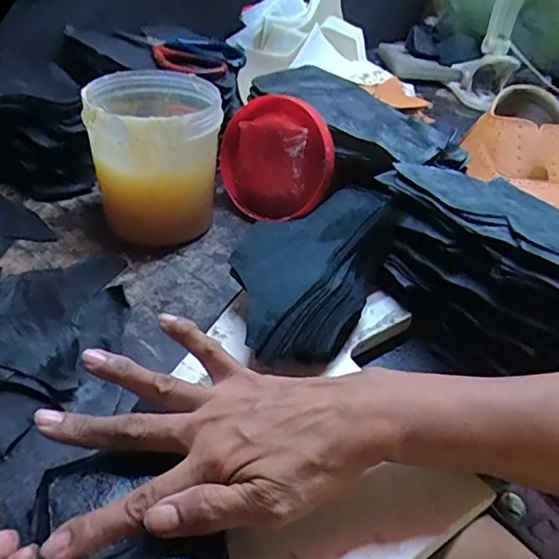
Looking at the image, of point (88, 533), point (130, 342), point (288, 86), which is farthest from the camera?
point (288, 86)

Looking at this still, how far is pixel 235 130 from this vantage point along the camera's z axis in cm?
54.5

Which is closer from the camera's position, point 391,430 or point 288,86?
point 391,430

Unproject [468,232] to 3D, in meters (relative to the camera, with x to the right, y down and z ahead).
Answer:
(0.137, -0.034, 0.391)

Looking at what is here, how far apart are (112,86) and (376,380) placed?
37.3cm

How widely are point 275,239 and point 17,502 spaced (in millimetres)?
247

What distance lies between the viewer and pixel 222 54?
62.3cm

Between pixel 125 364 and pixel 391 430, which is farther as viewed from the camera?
pixel 125 364

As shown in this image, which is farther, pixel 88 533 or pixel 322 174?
pixel 322 174

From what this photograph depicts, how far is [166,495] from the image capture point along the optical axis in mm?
265

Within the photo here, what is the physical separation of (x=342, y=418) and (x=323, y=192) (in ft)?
0.95

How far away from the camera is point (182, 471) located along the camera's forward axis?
270mm

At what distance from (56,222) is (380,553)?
1.384ft

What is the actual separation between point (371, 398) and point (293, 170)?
0.29 meters

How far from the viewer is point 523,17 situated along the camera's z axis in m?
0.95

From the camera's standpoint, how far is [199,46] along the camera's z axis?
0.63m

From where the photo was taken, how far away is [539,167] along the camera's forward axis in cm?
61.4

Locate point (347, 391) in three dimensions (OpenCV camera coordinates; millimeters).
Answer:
(36, 60, 291)

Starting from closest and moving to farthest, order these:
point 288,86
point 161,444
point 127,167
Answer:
point 161,444
point 127,167
point 288,86

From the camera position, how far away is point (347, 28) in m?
0.88

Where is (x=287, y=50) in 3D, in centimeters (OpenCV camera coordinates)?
(1.3, -34.9, 82.2)

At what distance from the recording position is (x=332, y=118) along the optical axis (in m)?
0.53

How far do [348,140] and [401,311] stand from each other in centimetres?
18.5
